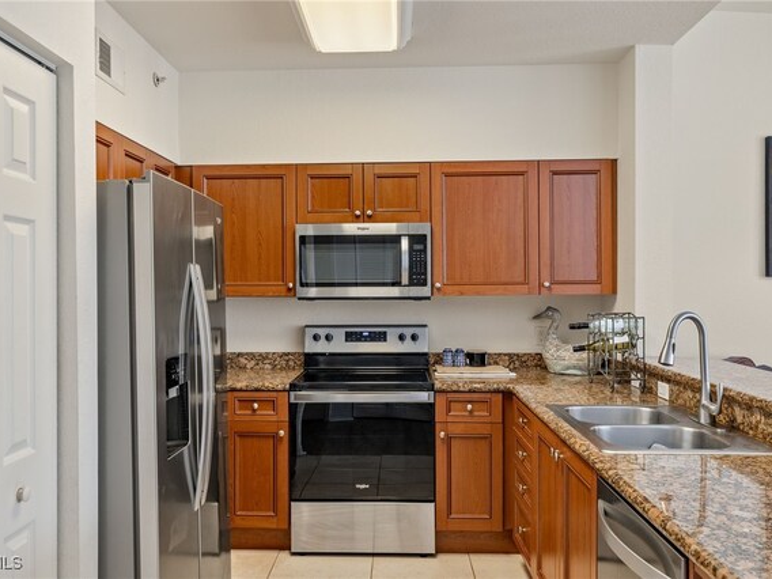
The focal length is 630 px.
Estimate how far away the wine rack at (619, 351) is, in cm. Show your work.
Edge pixels: (612, 312), (612, 388)
Physical size ≈ 37.5 cm
Size in pixels = 388 − 312 = 76 px
Depth = focal length × physical size ÷ size in pixels = 630 × 37.5 ÷ 76 = 310.9 cm
